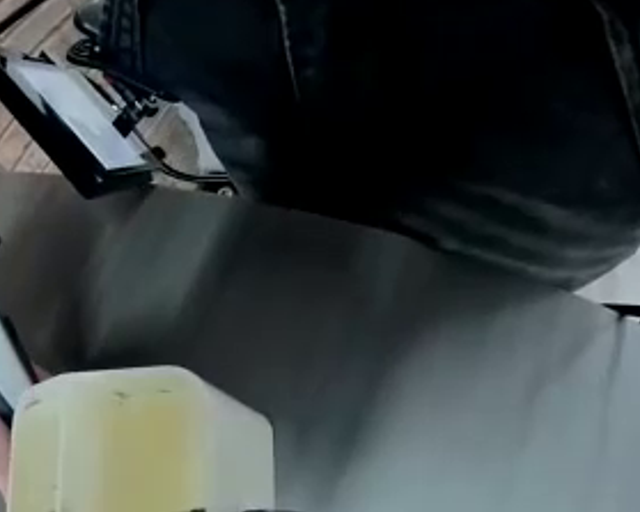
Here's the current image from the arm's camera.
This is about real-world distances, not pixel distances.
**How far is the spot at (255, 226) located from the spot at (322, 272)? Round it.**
6 cm

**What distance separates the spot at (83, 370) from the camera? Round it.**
19 cm

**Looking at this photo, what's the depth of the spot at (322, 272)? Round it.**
22 cm

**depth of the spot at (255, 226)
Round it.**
24 cm

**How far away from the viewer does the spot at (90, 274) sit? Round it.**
23 cm

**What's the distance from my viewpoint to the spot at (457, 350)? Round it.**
20 cm

